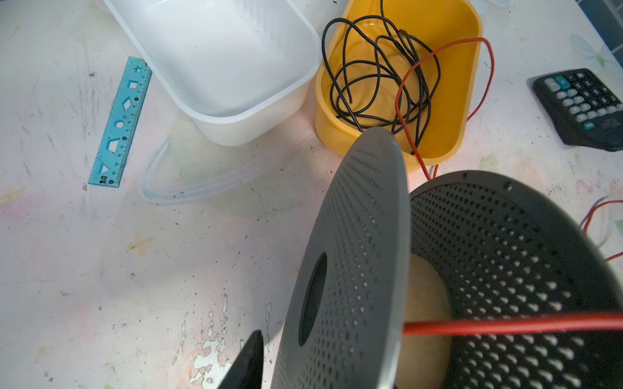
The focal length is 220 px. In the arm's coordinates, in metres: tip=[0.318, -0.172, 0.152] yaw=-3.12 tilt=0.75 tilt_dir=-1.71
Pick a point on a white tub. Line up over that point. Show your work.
White tub: at (236, 131)
Where the gripper would land: (280, 302)
Gap right in the image ≈ -0.052 m
Gap up in the image ≈ 0.159 m
Image right, in the arm's axes = (cos(yaw), sin(yaw)) = (cos(-3.12), sin(-3.12)) = (-1.000, -0.022)
Image up, in the arm's axes = (-sin(yaw), cos(yaw)) = (0.022, -1.000)
Move = gap right * image right + gap up * image up = -0.052 * (-1.000, -0.022) + 0.159 * (0.022, -1.000) = (0.055, -0.158) m
Target = tip + move = (0.318, -0.172) + (0.055, -0.158) = (0.373, -0.330) m
Length of the move = sqrt(0.055^2 + (-0.158)^2) = 0.167 m
Lined up to begin with (within 0.02 m)? 0.167 >= 0.02, so no
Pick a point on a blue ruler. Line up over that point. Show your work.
Blue ruler: at (119, 124)
Where the gripper would land: (280, 302)
Gap right in the image ≈ -0.190 m
Gap up in the image ≈ 0.185 m
Image right, in the arm's axes = (cos(yaw), sin(yaw)) = (cos(-3.12), sin(-3.12)) = (-1.000, -0.022)
Image up, in the arm's axes = (-sin(yaw), cos(yaw)) = (0.022, -1.000)
Move = gap right * image right + gap up * image up = -0.190 * (-1.000, -0.022) + 0.185 * (0.022, -1.000) = (0.194, -0.181) m
Target = tip + move = (0.318, -0.172) + (0.194, -0.181) = (0.512, -0.353) m
Length of the move = sqrt(0.194^2 + (-0.181)^2) = 0.265 m
Lined up to begin with (within 0.02 m)? 0.265 >= 0.02, so no
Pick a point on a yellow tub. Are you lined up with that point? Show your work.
Yellow tub: at (331, 135)
Where the gripper would land: (280, 302)
Gap right in the image ≈ 0.051 m
Gap up in the image ≈ 0.166 m
Image right, in the arm's axes = (cos(yaw), sin(yaw)) = (cos(-3.12), sin(-3.12)) = (-1.000, -0.022)
Image up, in the arm's axes = (-sin(yaw), cos(yaw)) = (0.022, -1.000)
Move = gap right * image right + gap up * image up = 0.051 * (-1.000, -0.022) + 0.166 * (0.022, -1.000) = (-0.047, -0.167) m
Target = tip + move = (0.318, -0.172) + (-0.047, -0.167) = (0.271, -0.339) m
Length of the move = sqrt((-0.047)^2 + (-0.167)^2) = 0.173 m
Lined up (within 0.02 m)? 0.173 >= 0.02, so no
